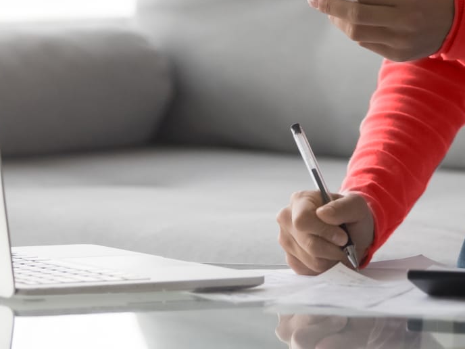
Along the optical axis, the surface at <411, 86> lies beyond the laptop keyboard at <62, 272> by 0.38 meters.
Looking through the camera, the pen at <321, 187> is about 1.75 meters away.
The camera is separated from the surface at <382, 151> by 1.95 meters.
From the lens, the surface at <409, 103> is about 2.01 meters away.
